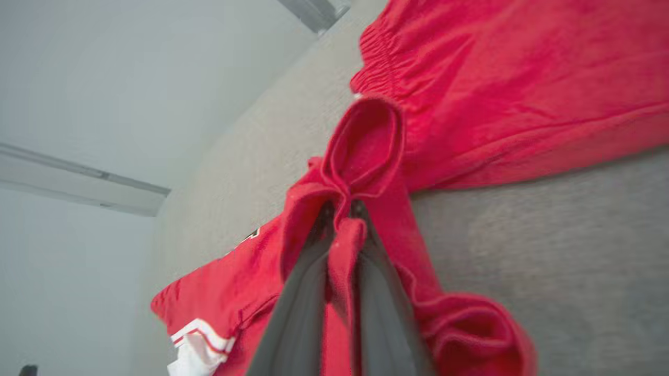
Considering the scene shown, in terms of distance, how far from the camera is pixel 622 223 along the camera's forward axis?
8.5cm
